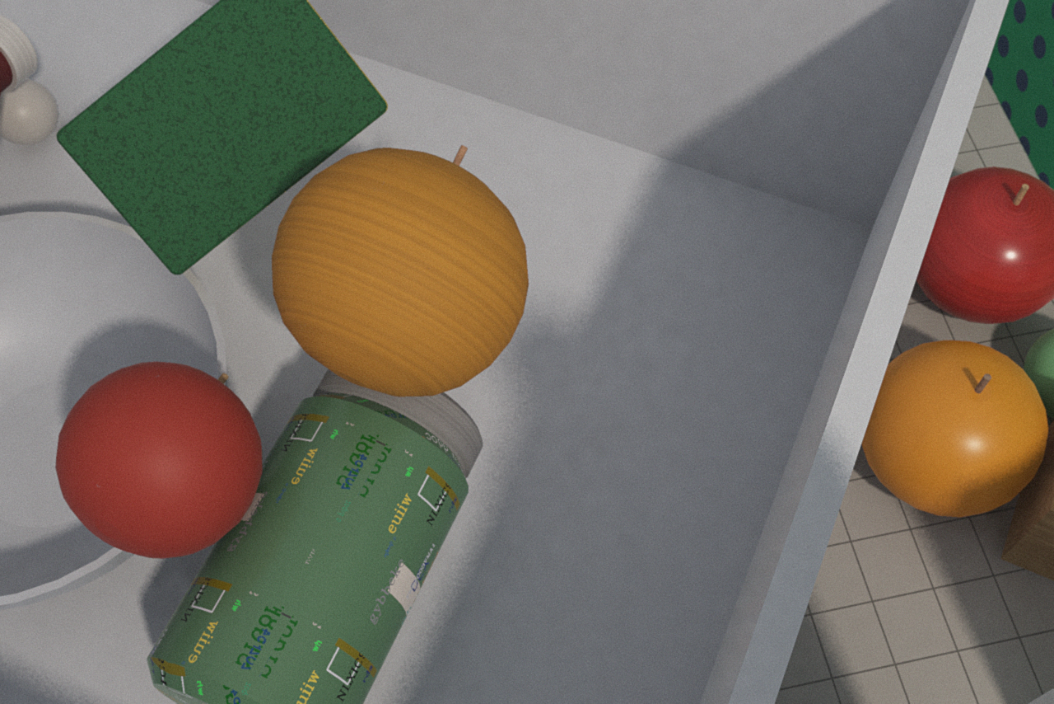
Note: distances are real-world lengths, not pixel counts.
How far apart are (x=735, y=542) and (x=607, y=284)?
4.90 inches

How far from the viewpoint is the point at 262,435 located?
476 millimetres

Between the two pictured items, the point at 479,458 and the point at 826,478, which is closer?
the point at 826,478

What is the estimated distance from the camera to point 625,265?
0.515m

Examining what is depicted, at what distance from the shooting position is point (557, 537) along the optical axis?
45.5 centimetres

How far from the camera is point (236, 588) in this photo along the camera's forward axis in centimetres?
37.1

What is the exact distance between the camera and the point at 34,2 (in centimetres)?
59.3

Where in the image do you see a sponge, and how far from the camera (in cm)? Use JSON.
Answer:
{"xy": [221, 124], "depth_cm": 41.8}

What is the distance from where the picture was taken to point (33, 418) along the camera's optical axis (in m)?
0.476

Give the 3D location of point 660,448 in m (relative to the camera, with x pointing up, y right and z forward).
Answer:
(-0.038, 0.053, 0.473)

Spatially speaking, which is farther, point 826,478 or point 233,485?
point 233,485

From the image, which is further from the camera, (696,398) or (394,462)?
(696,398)

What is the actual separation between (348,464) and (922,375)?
0.676 feet

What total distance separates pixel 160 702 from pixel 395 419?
137mm

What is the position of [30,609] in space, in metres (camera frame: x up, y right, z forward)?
(-0.096, -0.185, 0.442)

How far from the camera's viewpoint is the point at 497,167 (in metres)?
0.541

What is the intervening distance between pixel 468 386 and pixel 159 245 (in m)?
0.134

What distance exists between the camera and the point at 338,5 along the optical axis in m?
0.550
